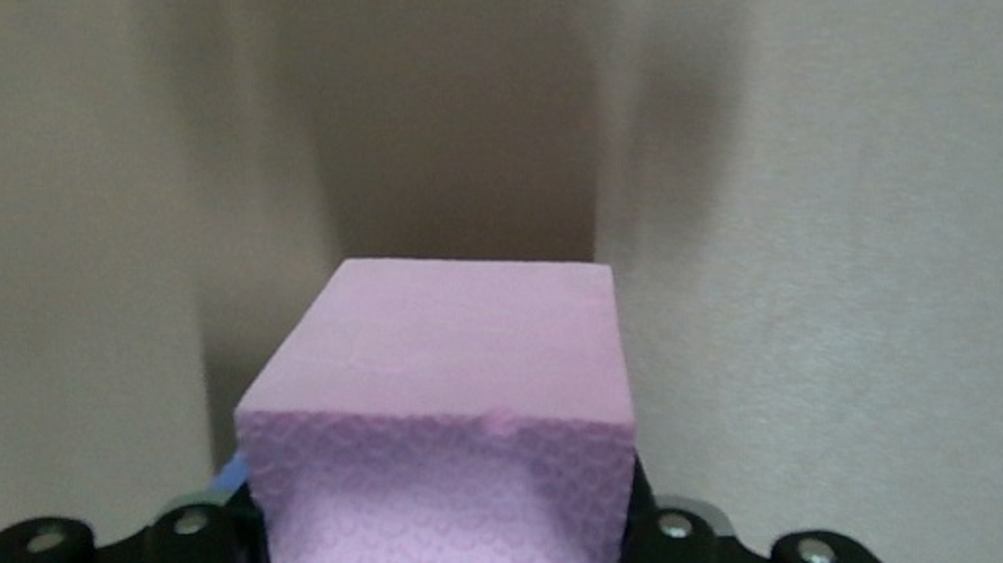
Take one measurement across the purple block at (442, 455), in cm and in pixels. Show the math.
Actual size ≈ 5.8 cm
Edges: (246, 455), (631, 455)
Size in pixels = 631 − 246 = 385 px
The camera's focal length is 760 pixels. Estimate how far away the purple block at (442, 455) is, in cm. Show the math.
Distance = focal length × actual size ÷ size in pixels = 760 × 5.8 ÷ 385 = 11.4 cm
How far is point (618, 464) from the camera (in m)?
0.11
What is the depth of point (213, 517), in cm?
11.4
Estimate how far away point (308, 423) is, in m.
0.11
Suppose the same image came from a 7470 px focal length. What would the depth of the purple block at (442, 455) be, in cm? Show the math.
Distance = focal length × actual size ÷ size in pixels = 7470 × 5.8 ÷ 385 = 112.5 cm
